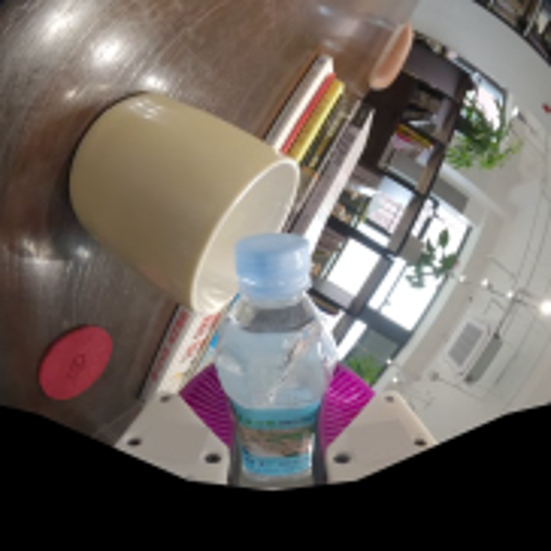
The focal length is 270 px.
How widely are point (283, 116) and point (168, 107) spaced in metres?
0.189

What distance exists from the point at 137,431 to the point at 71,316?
0.119m

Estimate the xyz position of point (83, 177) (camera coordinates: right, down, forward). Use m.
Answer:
(-0.085, -0.041, 0.087)

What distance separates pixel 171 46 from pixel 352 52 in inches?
14.76

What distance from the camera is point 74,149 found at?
8.6 cm

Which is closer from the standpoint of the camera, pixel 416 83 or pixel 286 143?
pixel 286 143

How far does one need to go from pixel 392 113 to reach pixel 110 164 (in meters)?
1.615

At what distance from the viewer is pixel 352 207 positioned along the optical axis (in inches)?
199.14

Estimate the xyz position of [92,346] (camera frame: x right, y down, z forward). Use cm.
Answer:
(-15.2, 6.4, 17.7)

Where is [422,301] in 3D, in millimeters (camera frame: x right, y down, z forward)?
(3391, 663, 5457)

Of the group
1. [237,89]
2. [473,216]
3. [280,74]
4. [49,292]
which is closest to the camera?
[49,292]

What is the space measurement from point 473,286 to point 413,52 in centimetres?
520.2

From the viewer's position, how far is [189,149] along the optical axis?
0.083 m

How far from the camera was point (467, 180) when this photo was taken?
4.087 m

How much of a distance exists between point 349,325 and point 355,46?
142.2cm

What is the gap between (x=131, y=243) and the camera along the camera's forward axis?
0.089 m

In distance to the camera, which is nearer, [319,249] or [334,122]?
[334,122]

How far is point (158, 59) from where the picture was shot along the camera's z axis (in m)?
0.091

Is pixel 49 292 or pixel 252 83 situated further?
pixel 252 83

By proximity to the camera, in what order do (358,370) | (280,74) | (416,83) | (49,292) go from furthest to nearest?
1. (358,370)
2. (416,83)
3. (280,74)
4. (49,292)

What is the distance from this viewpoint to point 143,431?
0.237ft

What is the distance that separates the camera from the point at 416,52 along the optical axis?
1157 mm

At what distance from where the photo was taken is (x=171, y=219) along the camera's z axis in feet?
0.265
